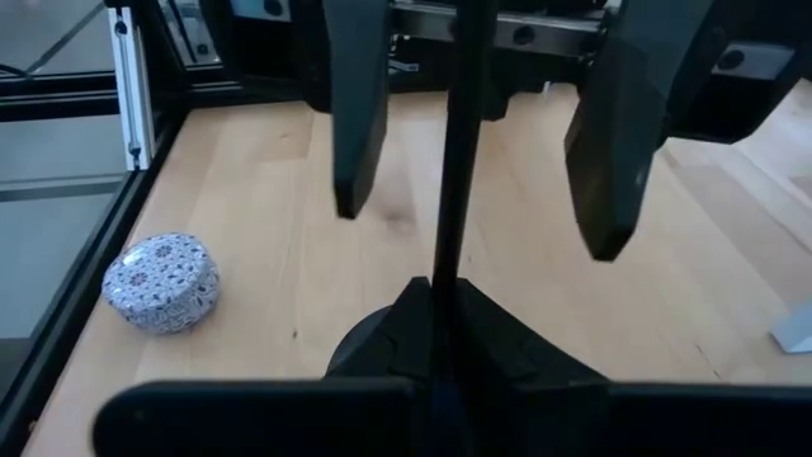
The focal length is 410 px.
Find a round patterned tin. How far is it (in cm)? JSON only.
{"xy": [161, 278], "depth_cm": 24.9}
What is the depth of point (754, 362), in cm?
24.7
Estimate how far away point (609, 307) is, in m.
0.275
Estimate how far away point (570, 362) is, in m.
0.063
